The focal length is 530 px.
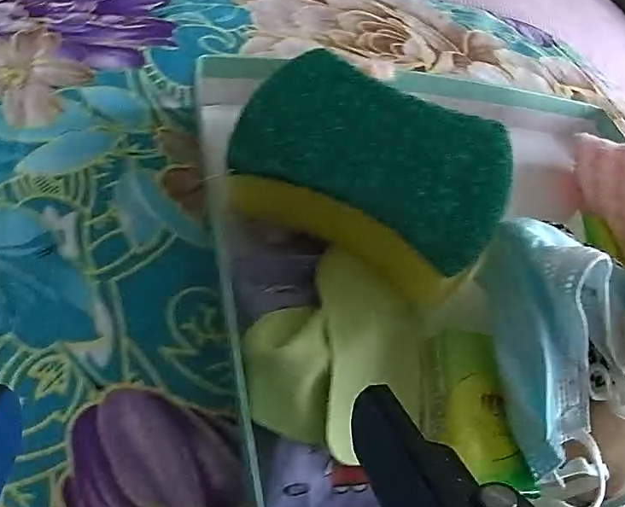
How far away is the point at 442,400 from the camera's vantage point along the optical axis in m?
0.174

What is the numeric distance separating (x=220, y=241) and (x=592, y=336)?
142 millimetres

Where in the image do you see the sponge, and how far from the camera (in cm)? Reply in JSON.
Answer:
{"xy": [365, 155], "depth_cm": 17.5}

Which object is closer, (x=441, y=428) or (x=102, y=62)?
(x=441, y=428)

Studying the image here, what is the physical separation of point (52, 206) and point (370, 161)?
0.129 metres

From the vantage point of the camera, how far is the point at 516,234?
16.6cm

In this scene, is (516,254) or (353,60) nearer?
(516,254)

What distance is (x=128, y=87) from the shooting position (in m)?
0.251

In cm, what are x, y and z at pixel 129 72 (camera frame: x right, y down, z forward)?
(-9.5, -9.8, 25.8)

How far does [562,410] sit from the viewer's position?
0.175 meters

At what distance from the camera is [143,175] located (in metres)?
0.221

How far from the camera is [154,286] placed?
0.193m

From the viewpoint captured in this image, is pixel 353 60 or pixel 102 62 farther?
pixel 353 60

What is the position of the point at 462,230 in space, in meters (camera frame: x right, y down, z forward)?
(0.049, -0.007, 0.164)

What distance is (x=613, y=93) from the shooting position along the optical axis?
1.437 ft

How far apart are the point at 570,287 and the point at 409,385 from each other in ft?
0.209

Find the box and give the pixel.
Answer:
[391,78]

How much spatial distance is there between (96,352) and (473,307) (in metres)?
0.142

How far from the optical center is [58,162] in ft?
0.693
